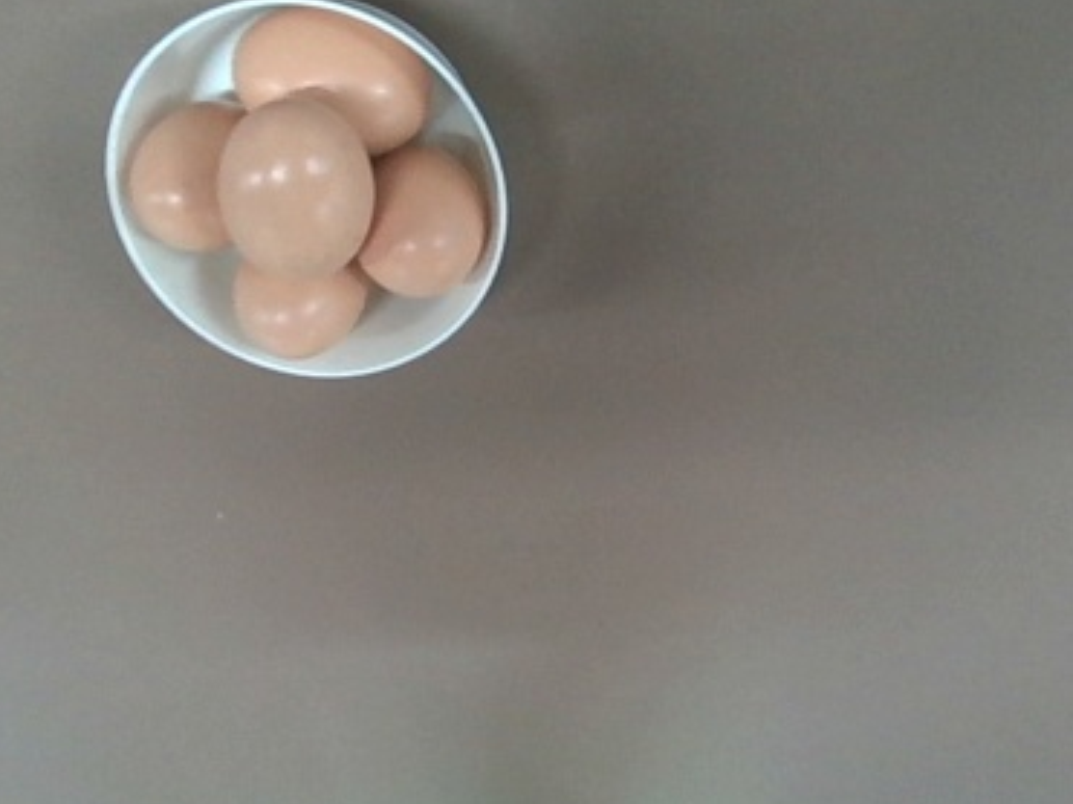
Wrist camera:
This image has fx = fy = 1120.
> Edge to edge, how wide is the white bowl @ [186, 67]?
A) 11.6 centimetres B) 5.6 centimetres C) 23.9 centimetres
A)
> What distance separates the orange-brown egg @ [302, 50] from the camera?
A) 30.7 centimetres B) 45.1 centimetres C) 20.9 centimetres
A)
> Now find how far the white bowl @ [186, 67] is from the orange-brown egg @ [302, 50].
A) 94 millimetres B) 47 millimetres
B)
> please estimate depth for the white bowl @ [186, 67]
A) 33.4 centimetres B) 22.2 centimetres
A)
